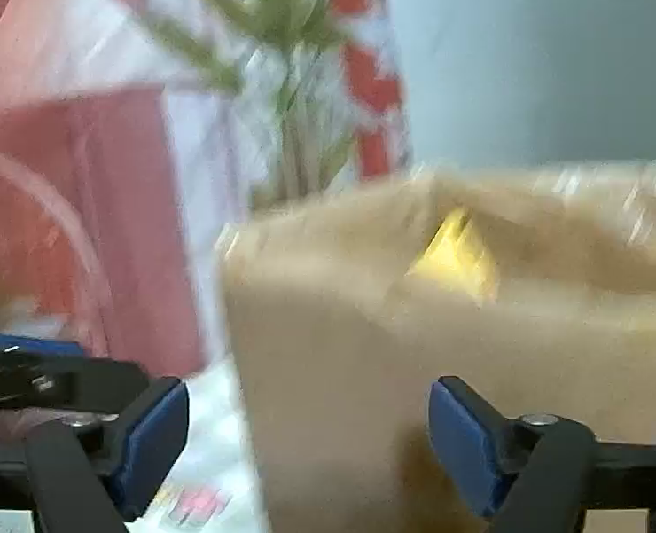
(1) Range to the yellow snack near x=453, y=254?
Solution: Approximately 36.2cm.
(2) Kindly provide the distance between point x=22, y=452 and the yellow snack near x=453, y=254.
Solution: Approximately 30.2cm.
(3) Tell me the distance from the viewpoint to point x=261, y=21.
Solution: Approximately 73.2cm.
